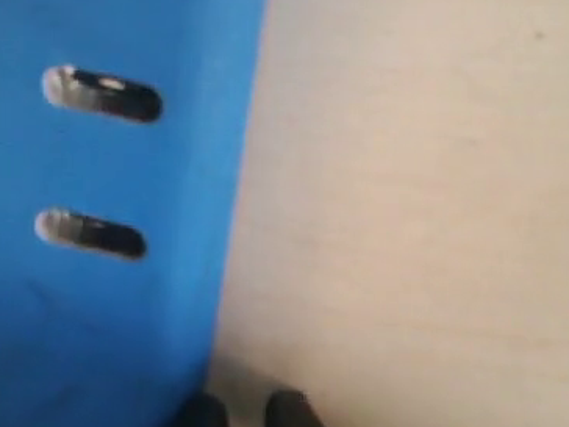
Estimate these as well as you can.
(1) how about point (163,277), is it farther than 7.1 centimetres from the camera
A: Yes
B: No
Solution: A: Yes
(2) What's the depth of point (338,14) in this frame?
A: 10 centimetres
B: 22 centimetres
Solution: A: 10 centimetres
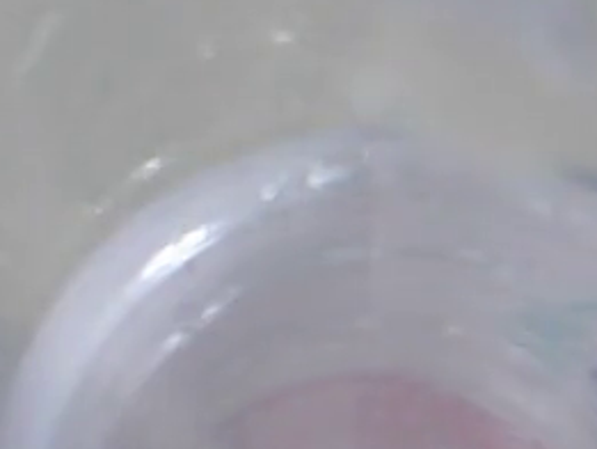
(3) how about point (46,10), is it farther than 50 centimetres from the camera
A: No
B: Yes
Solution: A: No
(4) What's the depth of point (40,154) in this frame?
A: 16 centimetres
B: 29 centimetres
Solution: B: 29 centimetres
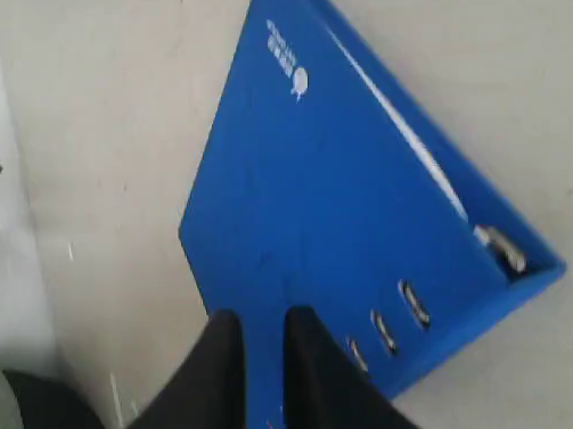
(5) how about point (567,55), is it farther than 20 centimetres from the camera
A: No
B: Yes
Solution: A: No
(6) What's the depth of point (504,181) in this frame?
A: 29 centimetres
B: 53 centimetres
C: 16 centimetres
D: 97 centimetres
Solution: C: 16 centimetres
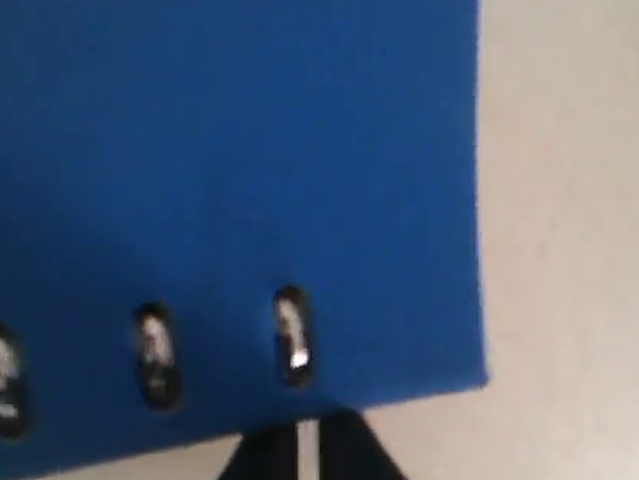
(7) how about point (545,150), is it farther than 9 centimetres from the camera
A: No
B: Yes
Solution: B: Yes
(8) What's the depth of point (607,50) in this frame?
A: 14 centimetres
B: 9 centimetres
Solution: A: 14 centimetres
